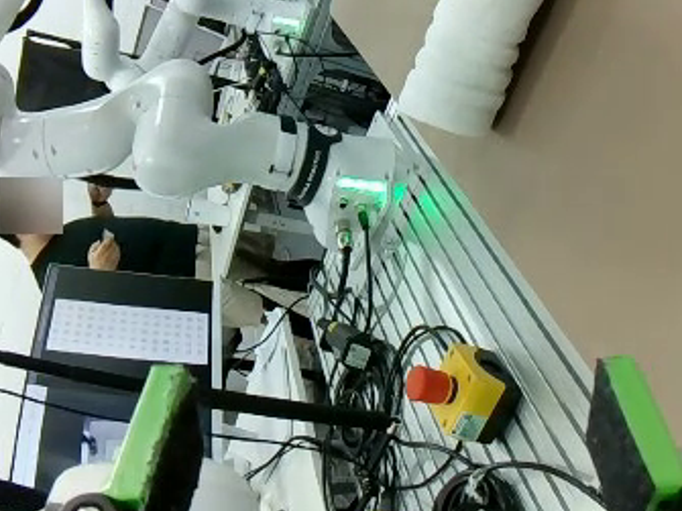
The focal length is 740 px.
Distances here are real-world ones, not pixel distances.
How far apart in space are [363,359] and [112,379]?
15.69 inches

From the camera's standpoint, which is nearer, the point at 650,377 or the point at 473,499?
the point at 650,377

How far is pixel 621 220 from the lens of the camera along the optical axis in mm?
409

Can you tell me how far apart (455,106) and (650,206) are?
0.692ft

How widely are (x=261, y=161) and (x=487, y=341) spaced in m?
0.476

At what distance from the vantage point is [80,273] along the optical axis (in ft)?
4.864

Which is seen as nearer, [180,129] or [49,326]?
[180,129]

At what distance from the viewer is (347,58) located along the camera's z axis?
2135mm

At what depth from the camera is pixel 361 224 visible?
116.4cm

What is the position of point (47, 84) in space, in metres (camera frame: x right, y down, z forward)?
(-1.146, -0.637, 2.640)

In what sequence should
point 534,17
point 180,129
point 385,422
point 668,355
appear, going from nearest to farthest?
point 668,355 → point 534,17 → point 385,422 → point 180,129

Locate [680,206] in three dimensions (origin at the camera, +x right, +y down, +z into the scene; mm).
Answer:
(182, -24, 364)

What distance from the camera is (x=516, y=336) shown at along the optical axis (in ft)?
2.464

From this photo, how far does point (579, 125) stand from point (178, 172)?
692 millimetres

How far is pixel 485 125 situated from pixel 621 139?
0.525 ft

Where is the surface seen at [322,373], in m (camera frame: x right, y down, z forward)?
(-0.035, 0.215, 1.327)

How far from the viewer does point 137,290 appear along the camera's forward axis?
4.930ft

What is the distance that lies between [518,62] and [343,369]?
2.251 feet

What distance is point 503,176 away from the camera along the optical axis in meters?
0.551

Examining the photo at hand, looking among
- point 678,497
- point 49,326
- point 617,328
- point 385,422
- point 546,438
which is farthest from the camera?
point 49,326

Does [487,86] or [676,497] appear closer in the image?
[676,497]

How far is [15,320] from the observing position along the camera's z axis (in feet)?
13.036

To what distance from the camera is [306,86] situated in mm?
2218
